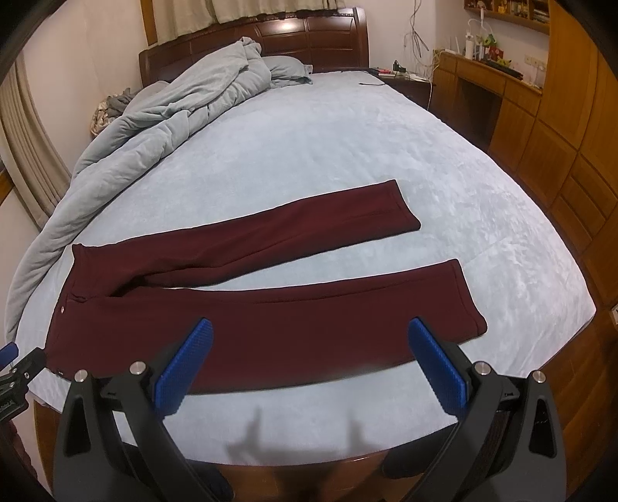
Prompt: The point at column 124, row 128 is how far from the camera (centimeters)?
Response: 71.6

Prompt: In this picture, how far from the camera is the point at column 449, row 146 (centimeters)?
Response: 59.4

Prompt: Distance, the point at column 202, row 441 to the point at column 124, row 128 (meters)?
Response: 1.192

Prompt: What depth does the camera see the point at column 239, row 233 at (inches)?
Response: 17.3

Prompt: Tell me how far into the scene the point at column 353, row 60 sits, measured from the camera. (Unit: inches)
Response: 52.8

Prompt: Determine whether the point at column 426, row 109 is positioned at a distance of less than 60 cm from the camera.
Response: No

